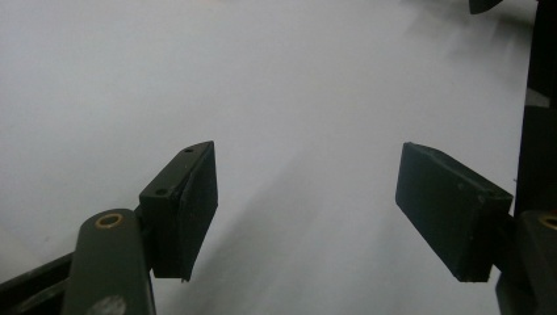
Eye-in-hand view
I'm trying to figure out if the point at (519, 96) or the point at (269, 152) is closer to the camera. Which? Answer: point at (269, 152)
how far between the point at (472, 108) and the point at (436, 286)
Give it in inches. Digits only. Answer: 6
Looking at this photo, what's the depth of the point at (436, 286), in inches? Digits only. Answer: 5
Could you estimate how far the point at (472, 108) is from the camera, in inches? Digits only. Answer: 8
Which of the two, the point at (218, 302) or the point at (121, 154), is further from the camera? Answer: point at (121, 154)
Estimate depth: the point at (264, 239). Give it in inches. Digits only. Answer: 5
